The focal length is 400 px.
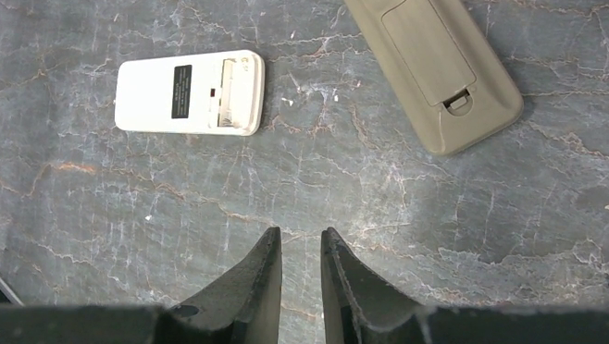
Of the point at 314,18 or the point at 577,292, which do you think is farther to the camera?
the point at 314,18

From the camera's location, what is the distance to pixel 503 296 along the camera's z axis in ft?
0.633

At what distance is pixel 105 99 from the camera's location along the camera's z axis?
0.347 meters

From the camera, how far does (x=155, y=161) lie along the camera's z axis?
0.314m

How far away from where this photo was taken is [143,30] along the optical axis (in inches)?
12.90

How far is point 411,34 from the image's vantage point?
19.9 centimetres

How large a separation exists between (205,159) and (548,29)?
219mm

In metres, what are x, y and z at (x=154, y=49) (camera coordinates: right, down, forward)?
(-0.119, -0.097, 0.321)

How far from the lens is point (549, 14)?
7.53 inches

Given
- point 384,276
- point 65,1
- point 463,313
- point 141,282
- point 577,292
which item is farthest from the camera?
point 65,1

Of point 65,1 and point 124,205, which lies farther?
point 65,1

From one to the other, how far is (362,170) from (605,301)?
0.426 feet

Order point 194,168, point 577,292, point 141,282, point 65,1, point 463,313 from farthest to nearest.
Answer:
1. point 65,1
2. point 141,282
3. point 194,168
4. point 577,292
5. point 463,313

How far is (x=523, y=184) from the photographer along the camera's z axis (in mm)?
192

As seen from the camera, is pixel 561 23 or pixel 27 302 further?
pixel 27 302

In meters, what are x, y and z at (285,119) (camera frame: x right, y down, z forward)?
(-0.012, -0.033, 0.258)

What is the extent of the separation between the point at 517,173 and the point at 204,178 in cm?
20.0

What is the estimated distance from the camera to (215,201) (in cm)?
28.3

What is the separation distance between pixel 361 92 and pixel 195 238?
0.157 m

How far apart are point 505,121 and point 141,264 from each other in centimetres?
27.7

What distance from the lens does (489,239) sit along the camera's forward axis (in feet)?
0.648

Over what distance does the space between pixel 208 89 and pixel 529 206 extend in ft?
0.663

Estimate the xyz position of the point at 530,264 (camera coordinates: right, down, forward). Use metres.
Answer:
(0.108, 0.045, 0.188)
